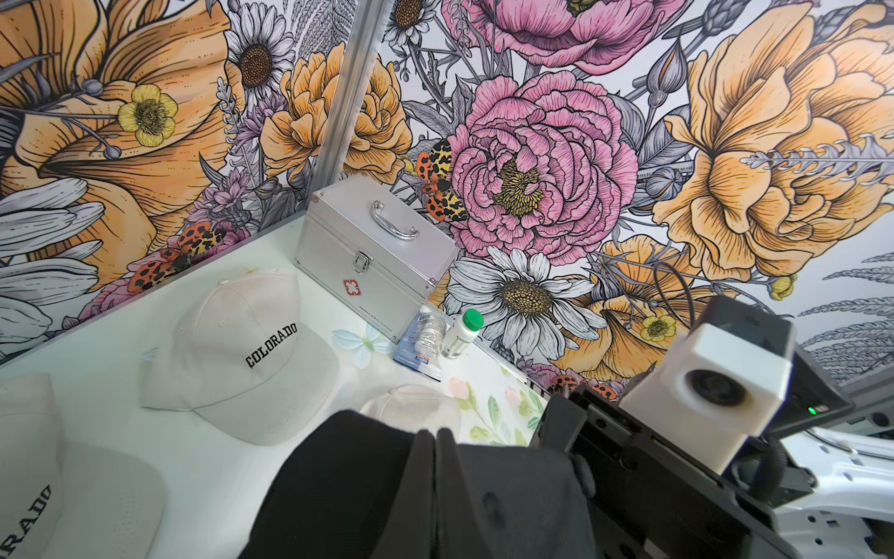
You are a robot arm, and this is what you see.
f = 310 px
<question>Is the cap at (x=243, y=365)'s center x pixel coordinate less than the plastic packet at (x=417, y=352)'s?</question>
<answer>yes</answer>
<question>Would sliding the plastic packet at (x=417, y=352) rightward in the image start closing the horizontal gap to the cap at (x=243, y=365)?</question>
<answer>no</answer>
